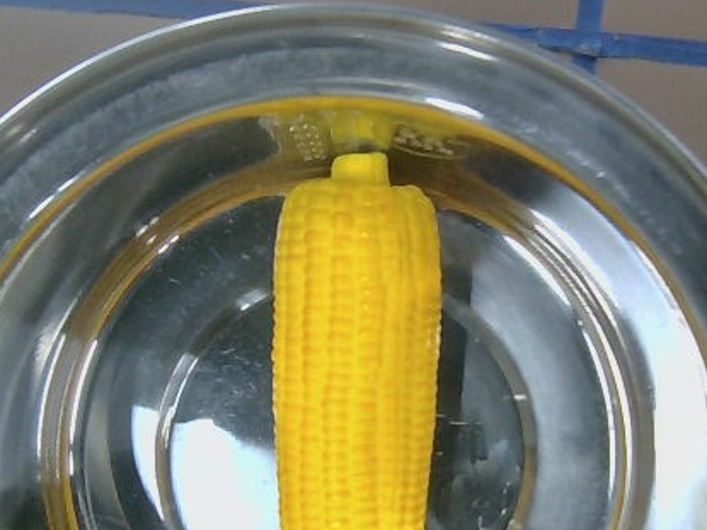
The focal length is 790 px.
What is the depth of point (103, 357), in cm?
26.1
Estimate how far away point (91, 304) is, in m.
0.248
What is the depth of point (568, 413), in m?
0.273
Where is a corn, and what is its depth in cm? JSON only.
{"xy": [358, 462], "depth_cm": 22.1}
